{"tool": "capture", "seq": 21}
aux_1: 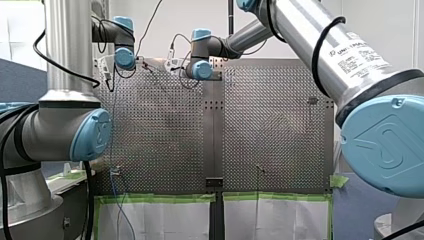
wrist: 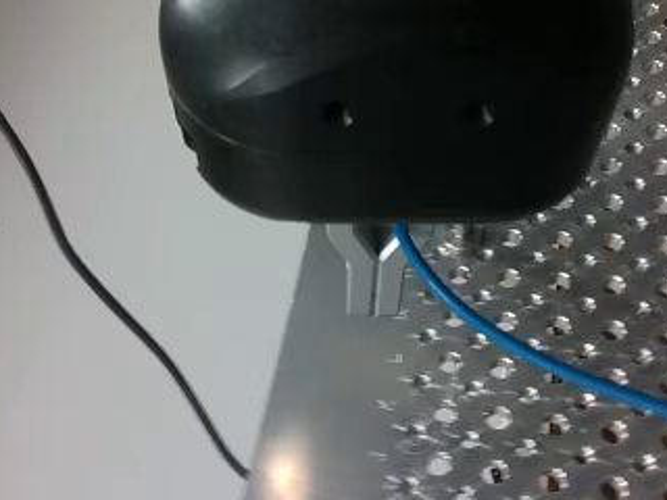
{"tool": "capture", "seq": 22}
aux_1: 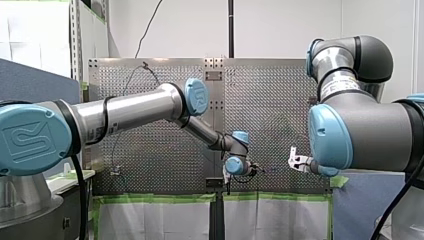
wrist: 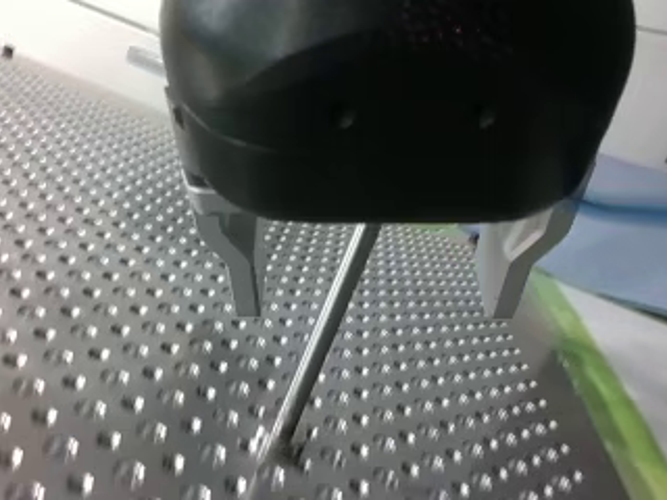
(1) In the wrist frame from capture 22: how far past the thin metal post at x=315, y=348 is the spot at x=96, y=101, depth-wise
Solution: Around 0.378 meters, I think.
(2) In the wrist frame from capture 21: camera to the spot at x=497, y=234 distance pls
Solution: 0.280 meters from the camera.
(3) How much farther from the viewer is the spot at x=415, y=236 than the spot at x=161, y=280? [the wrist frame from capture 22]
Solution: 0.267 meters farther.
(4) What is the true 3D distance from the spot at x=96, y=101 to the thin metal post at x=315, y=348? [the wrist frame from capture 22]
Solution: I'd say 0.464 meters.
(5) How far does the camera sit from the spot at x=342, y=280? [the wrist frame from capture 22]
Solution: About 0.196 meters.
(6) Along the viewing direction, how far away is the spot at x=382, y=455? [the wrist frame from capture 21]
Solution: That's 0.240 meters.
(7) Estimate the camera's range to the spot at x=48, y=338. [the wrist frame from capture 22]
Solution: Somewhere near 0.226 meters.
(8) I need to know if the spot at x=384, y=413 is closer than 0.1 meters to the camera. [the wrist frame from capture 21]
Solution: no
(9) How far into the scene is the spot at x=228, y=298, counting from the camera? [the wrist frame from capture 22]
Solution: Maybe 0.304 meters.
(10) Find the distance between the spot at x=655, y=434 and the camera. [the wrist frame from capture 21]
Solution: It's about 0.226 meters away.
